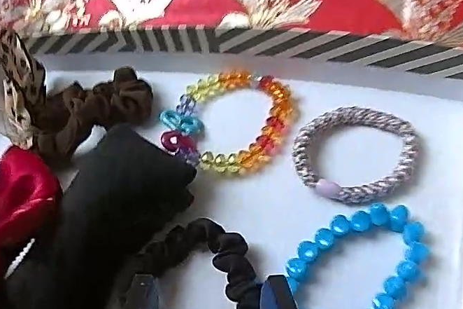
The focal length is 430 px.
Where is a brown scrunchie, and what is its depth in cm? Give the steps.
Position in the image: (63, 120)
Edge pixels: (33, 142), (146, 82)
Size in pixels = √((146 − 33)² + (142 − 82)²) = 128 px
Real size ≈ 7.5 cm
Distance = focal length × real size / size in pixels = 430 × 7.5 / 128 = 25.2 cm
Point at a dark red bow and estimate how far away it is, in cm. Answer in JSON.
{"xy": [24, 193], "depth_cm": 19.7}
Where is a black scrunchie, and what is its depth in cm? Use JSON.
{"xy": [168, 253], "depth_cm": 19.3}
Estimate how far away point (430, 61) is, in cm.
19.1
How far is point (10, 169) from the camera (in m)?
0.203
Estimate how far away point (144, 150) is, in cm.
20.1
